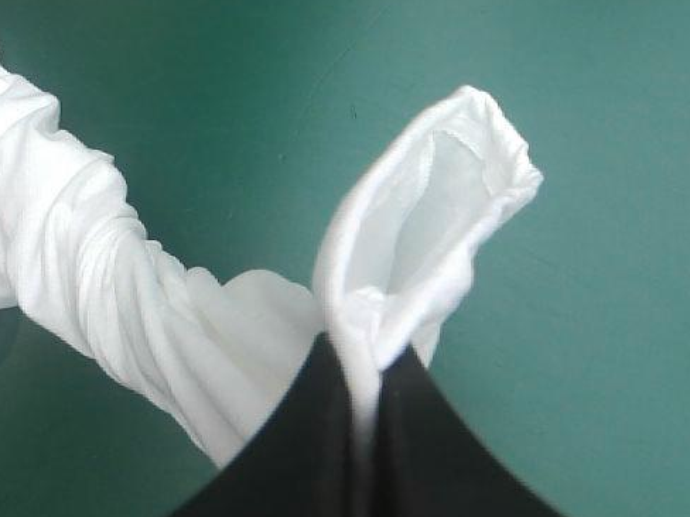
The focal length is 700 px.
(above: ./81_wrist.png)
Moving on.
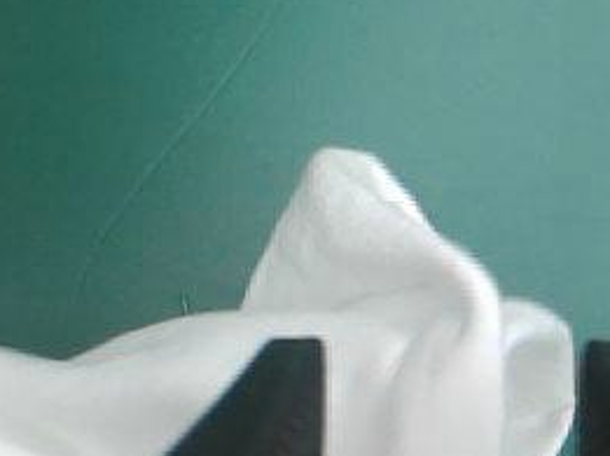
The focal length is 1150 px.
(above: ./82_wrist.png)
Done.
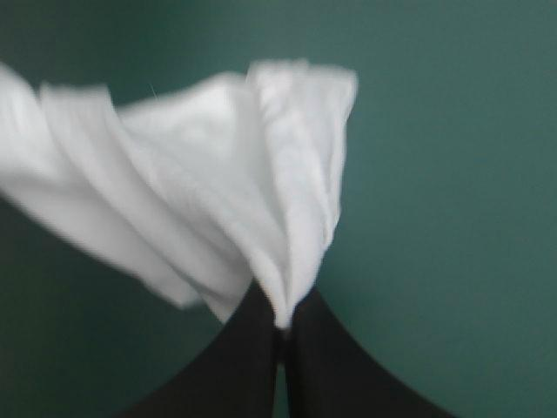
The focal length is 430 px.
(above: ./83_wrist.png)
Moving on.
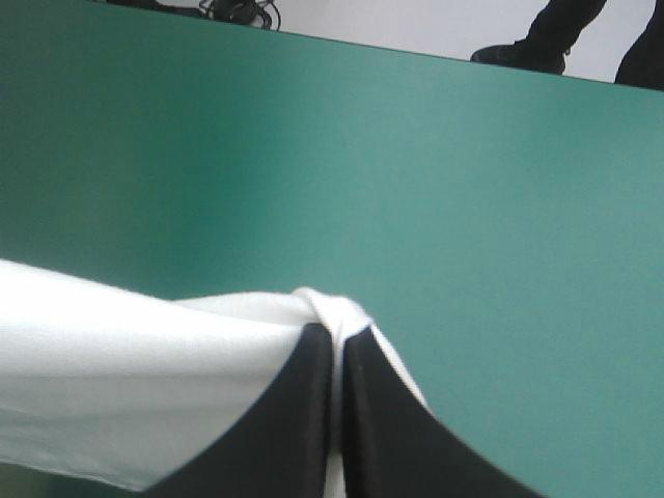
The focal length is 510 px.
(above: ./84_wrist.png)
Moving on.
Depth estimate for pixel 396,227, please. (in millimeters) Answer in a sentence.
That's 498 millimeters.
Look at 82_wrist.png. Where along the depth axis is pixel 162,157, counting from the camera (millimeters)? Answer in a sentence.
It's 272 millimeters away.
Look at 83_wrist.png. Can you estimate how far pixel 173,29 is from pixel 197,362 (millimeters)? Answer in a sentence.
The distance is about 226 millimeters.
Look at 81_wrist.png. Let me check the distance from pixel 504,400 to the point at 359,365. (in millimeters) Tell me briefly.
About 269 millimeters.
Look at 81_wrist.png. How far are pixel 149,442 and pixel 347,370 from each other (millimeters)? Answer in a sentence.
My estimate is 287 millimeters.
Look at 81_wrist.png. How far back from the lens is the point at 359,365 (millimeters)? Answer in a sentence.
That's 106 millimeters.
